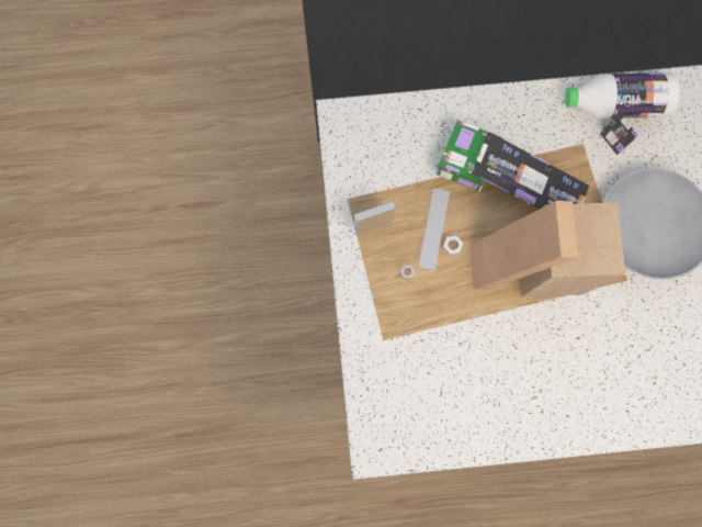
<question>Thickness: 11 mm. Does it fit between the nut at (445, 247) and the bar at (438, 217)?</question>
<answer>No</answer>
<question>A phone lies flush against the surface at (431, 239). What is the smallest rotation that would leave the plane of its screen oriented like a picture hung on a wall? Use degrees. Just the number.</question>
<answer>90</answer>
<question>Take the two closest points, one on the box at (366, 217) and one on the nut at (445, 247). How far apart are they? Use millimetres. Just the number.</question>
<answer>86</answer>
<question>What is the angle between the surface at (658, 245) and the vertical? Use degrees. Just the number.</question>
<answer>89</answer>
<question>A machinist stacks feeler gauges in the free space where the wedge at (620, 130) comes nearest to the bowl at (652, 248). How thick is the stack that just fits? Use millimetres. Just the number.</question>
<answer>42</answer>
